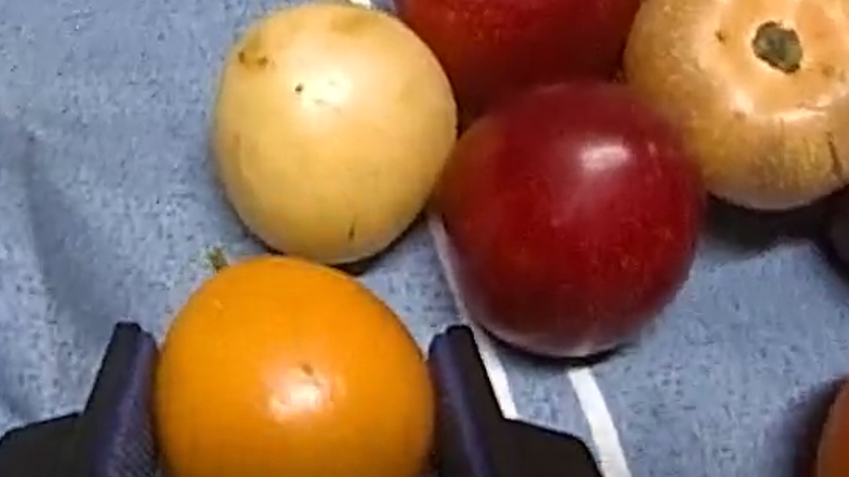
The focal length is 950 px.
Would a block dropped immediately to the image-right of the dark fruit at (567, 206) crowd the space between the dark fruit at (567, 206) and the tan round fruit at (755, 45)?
yes
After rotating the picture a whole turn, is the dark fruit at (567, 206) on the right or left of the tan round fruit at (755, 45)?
left
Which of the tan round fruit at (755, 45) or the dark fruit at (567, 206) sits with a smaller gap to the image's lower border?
the dark fruit
